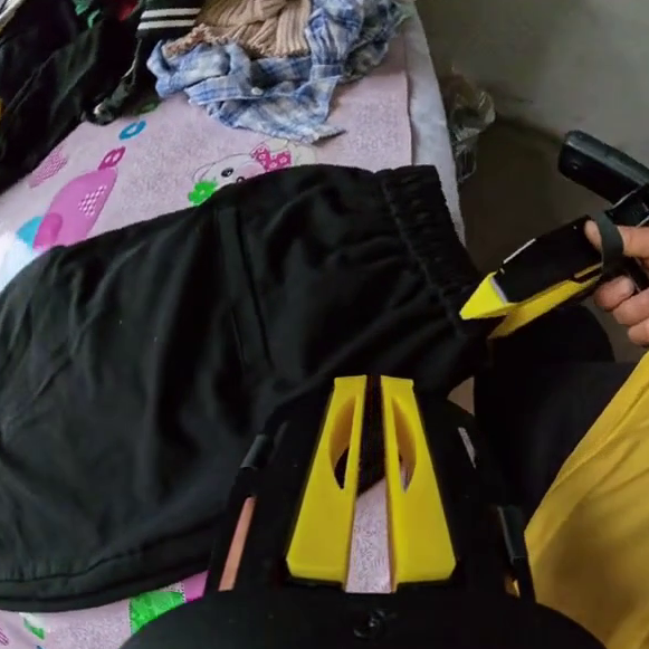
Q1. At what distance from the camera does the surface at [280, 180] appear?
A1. approx. 29.2 centimeters

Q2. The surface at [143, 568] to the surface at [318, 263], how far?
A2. approx. 30.5 centimeters

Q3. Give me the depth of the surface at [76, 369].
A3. approx. 26.0 centimeters

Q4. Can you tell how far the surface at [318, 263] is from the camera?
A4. approx. 26.2 centimeters

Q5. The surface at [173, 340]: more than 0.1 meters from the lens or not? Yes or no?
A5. yes

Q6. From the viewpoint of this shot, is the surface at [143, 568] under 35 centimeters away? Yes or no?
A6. yes

